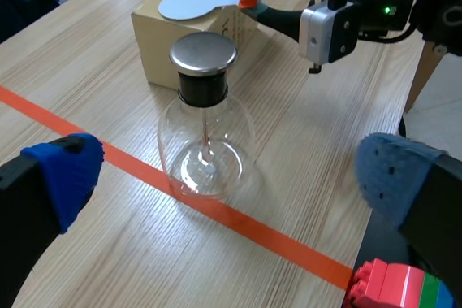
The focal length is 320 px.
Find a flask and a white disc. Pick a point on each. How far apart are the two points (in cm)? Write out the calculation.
Flask: pixel (205, 131), depth ≈ 26.6 cm
White disc: pixel (192, 3), depth ≈ 35.6 cm
Gap in the image plane ≈ 14.4 cm
Depth gap = 35.6 - 26.6 = 9.0 cm
Total distance = √(gap in the image plane² + depth gap²) = √(14.4² + 9.0²) = 17.0 cm
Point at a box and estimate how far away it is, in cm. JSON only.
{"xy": [156, 32], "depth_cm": 36.3}
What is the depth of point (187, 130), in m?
0.274
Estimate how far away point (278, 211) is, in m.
0.311
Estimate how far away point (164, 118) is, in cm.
29.5
